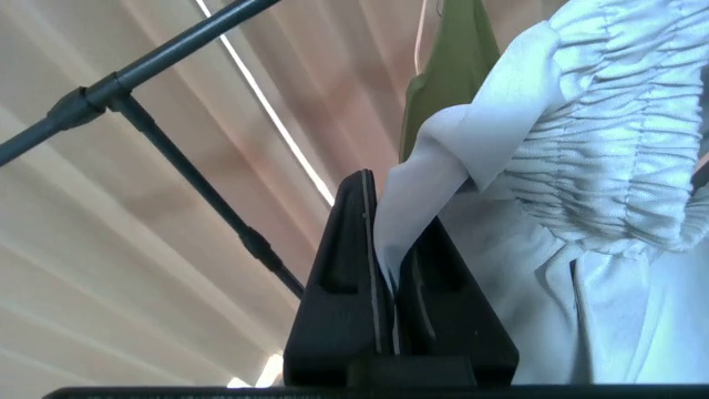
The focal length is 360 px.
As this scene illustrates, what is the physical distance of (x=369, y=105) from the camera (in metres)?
0.81

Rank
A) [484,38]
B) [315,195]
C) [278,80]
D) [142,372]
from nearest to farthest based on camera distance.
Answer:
[484,38], [278,80], [315,195], [142,372]

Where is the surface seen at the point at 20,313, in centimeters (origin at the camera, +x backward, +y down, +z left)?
(-92.8, 29.5, 83.3)

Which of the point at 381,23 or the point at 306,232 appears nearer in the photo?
the point at 381,23

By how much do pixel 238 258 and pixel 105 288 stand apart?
1.099 ft

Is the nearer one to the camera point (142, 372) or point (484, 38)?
point (484, 38)

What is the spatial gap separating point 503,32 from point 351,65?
35.6cm

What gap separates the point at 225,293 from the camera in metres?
1.05

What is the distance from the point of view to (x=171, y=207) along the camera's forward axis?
2.824 feet

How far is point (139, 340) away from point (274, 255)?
0.76 m

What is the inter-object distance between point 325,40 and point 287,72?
3.83 inches

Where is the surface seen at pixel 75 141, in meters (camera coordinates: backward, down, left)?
(-0.707, -0.109, 0.528)

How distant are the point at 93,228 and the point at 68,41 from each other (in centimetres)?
42.7

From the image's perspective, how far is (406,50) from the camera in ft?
2.57

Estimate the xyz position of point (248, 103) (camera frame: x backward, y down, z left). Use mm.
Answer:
(-742, -191, 202)

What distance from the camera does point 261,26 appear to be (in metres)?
0.69

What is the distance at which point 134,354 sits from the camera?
111.6 cm

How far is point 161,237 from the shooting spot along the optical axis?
2.903 ft

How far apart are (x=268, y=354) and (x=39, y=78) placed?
1.05 metres

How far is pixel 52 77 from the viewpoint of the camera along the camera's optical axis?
2.132ft

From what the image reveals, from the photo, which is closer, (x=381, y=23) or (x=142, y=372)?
(x=381, y=23)

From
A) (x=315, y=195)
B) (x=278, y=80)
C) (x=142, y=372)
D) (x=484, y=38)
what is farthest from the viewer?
(x=142, y=372)

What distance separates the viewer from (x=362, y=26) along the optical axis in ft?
2.38
